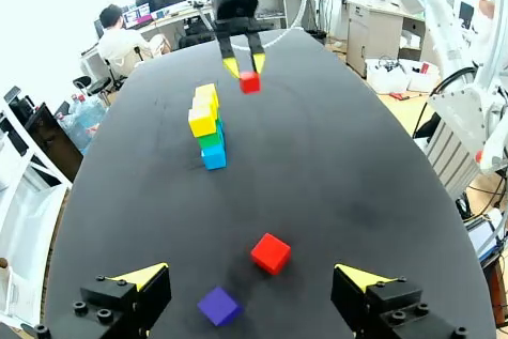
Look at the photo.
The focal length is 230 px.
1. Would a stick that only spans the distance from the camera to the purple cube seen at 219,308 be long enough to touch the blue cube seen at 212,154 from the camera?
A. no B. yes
A
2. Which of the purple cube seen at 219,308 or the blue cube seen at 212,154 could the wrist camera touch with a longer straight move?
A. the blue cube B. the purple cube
A
